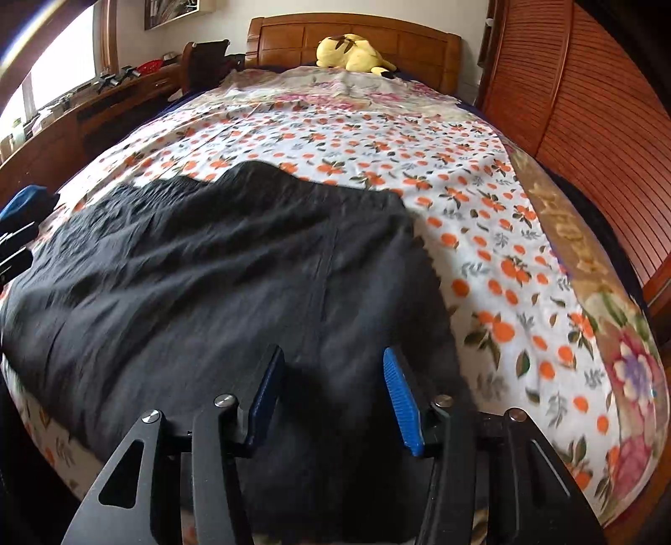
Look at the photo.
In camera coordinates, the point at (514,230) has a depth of 30.6 cm.
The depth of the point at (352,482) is 9.7 cm.
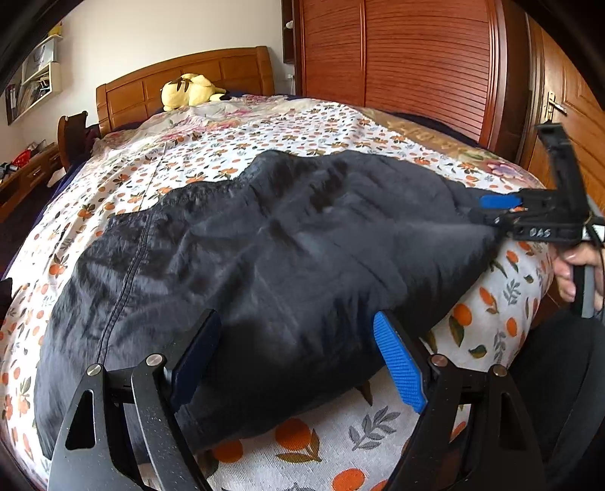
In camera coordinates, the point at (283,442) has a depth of 10.2 cm.
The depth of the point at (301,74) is 130.4 cm.
